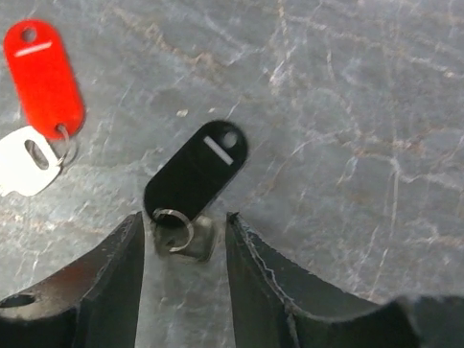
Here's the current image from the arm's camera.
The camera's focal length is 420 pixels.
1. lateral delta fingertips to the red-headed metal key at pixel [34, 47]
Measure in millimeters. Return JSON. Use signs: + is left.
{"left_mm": 59}
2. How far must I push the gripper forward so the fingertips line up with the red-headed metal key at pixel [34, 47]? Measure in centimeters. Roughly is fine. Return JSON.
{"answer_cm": 6}
